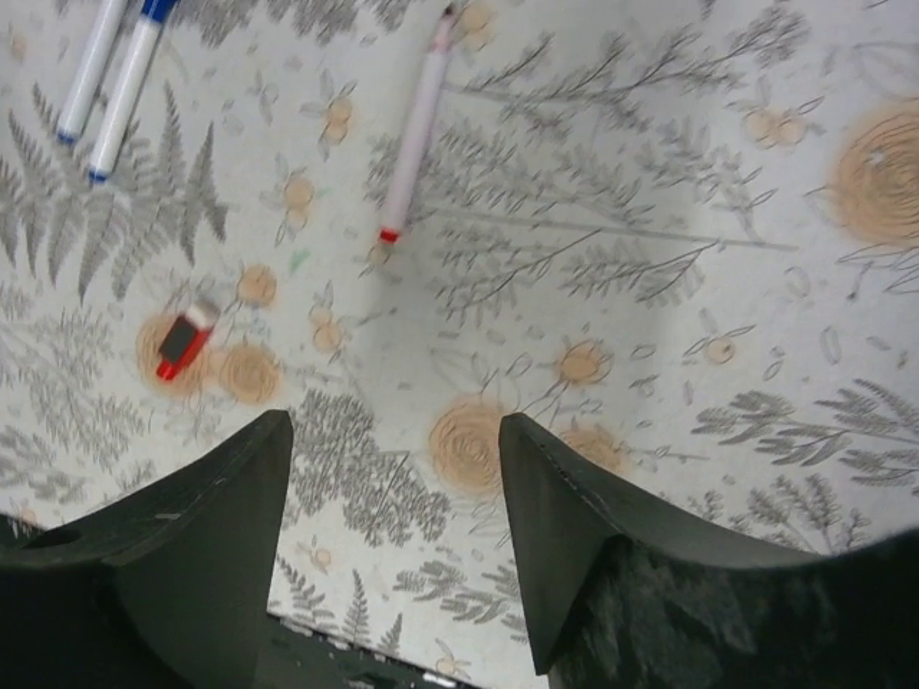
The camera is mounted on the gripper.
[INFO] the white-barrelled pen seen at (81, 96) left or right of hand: left
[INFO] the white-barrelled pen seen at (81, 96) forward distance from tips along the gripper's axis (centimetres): 18
